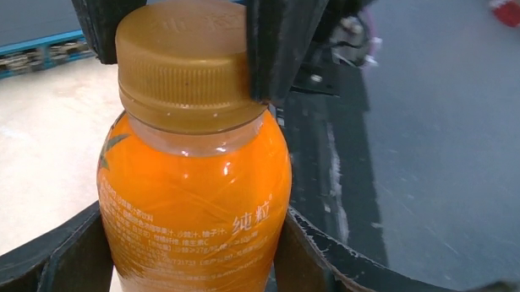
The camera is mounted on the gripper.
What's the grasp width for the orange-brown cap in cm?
3.1 centimetres
